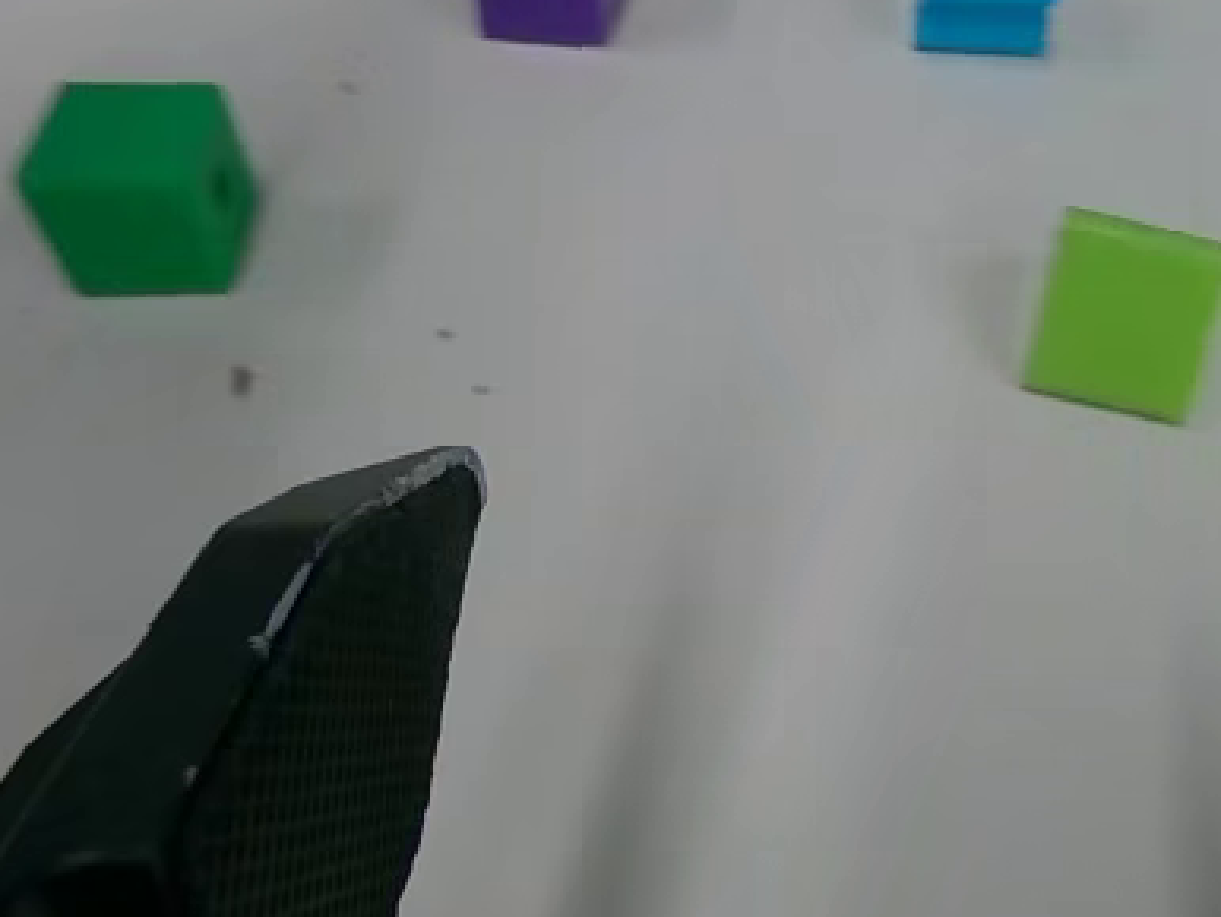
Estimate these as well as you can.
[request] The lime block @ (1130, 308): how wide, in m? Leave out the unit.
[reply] 0.028
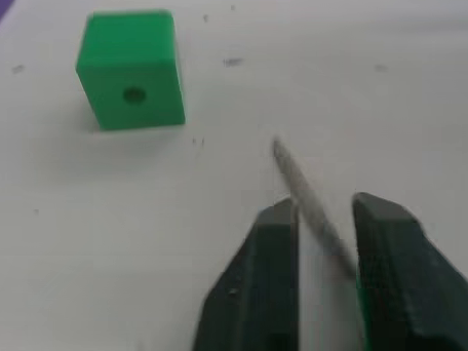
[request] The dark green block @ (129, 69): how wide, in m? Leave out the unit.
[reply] 0.029
